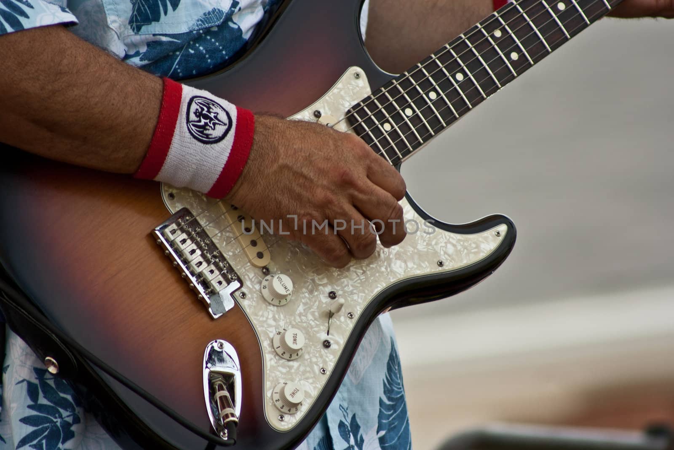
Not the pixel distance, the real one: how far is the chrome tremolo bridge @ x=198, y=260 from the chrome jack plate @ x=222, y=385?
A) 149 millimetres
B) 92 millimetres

B

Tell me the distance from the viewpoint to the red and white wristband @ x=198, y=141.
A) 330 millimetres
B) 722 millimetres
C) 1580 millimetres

B

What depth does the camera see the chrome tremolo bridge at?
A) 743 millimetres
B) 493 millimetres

A

